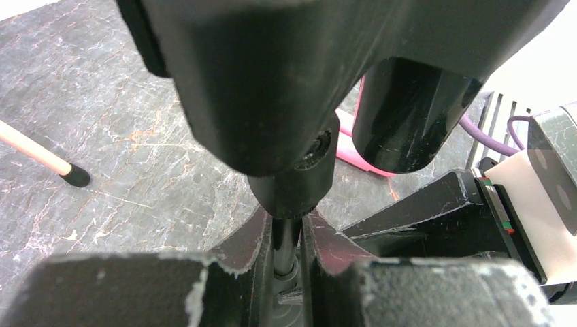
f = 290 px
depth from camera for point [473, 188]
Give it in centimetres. Roughly 14 cm.
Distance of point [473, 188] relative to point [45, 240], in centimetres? About 37 cm.
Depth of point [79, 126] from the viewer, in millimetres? 365 mm from the camera.
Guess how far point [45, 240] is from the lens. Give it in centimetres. Roughly 29 cm.
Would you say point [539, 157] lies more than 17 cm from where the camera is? no
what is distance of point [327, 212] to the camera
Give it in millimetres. Maybe 369 mm.
